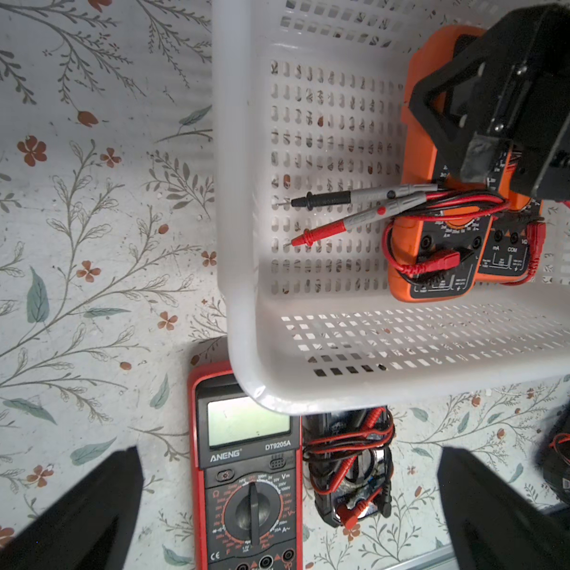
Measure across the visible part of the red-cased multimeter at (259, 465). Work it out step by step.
True size ≈ 8.5 cm
Edge pixels: (192, 467), (301, 464)
Size in the image = √((301 - 192)² + (467 - 464)²) = 109 px
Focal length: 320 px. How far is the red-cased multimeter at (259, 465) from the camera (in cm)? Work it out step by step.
Depth = focal length × true size / size in the image = 320 × 8.5 / 109 = 25.0 cm
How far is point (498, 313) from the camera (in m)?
0.302
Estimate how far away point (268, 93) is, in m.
0.250
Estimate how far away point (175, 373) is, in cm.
24.9
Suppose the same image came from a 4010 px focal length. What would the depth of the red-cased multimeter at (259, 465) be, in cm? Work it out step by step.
Depth = focal length × true size / size in the image = 4010 × 8.5 / 109 = 312.7 cm
